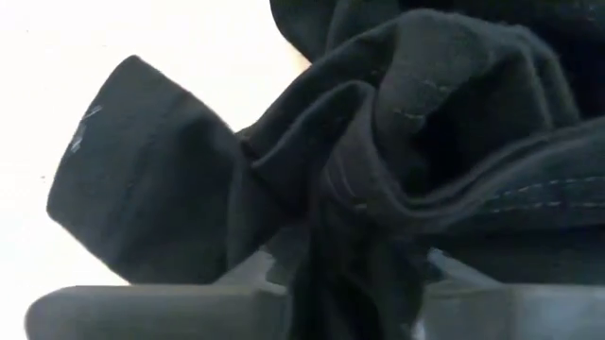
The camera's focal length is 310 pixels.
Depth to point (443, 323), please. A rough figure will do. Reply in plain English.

0.05 m or so.

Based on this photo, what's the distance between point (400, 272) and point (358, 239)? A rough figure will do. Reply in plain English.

About 0.02 m, straight-line.

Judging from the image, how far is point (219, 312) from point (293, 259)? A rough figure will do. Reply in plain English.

Roughly 0.04 m.

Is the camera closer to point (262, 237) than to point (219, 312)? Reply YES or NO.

NO

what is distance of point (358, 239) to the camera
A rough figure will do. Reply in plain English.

Maybe 0.09 m.

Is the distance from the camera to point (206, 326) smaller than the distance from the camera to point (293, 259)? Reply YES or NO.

YES

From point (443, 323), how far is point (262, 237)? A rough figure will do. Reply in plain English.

About 0.06 m apart.

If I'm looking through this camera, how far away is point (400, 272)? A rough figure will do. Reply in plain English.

Point (400, 272) sits about 0.07 m away.

